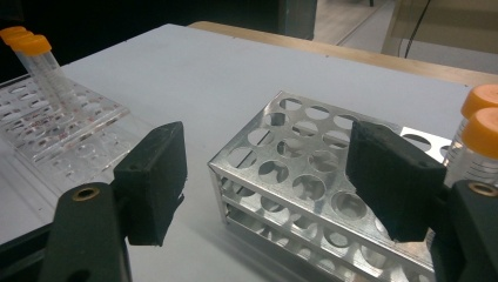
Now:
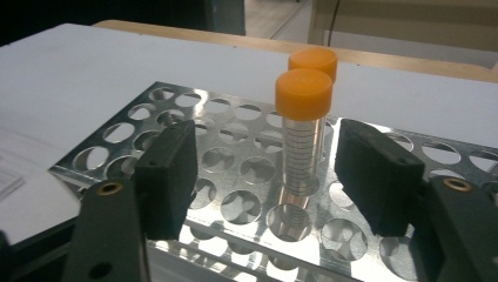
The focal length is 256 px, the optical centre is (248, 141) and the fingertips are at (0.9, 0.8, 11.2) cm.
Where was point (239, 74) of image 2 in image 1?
[334, 85]
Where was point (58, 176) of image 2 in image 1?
[213, 170]
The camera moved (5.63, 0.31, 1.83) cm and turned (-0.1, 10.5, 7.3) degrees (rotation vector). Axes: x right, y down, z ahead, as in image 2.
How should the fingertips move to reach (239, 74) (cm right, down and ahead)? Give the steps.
Same point in image 1: (334, 85)
Lens distortion: small
With the camera's turn undone = (334, 85) rotated by (0.1, -10.5, -7.3) degrees = (277, 80)
Parallax in x = 277 − 239 = 38 px
Pixels from centre = 277 − 248 = 29 px
Depth = (focal length × move right − pixels from centre × move ahead) / parallax = (256 × 5.63 − 29 × 1.83) / 38 = (1441.28 − 53.07) / 38 = 1388.21 / 38 = 36.5 cm
Right of the camera = (x − centre x) × depth / focal length = (239 − 248) × 36.5 / 256 = -1.3 cm
Down from the camera = (y − centre y) × depth / focal length = (74 − 141) × 36.5 / 256 = -9.6 cm
Offset = (right, down, depth) − fingertips = (-1.3, -9.6, 36.5) − (0.9, 0.8, 11.2) = (-2.2, -10.4, 25.3) cm
Between the fingers? no
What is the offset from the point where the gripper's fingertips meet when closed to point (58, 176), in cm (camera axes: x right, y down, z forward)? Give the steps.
Same point in image 1: (213, 170)
Lens distortion: small
With the camera's turn undone = (213, 170) rotated by (0.1, -10.5, -7.3) degrees = (168, 178)
Parallax in x = 168 − 58 = 110 px
Pixels from centre = 168 − 248 = -80 px
Depth = (focal length × move right − pixels from centre × move ahead) / parallax = (256 × 5.63 − (-80) × 1.83) / 110 = (1441.28 − (-146.4)) / 110 = 1587.68 / 110 = 14.4 cm
Right of the camera = (x − centre x) × depth / focal length = (58 − 248) × 14.4 / 256 = -10.7 cm
Down from the camera = (y − centre y) × depth / focal length = (176 − 141) × 14.4 / 256 = 2.0 cm
Offset = (right, down, depth) − fingertips = (-10.7, 2.0, 14.4) − (0.9, 0.8, 11.2) = (-11.6, 1.2, 3.2) cm
Between the fingers? no
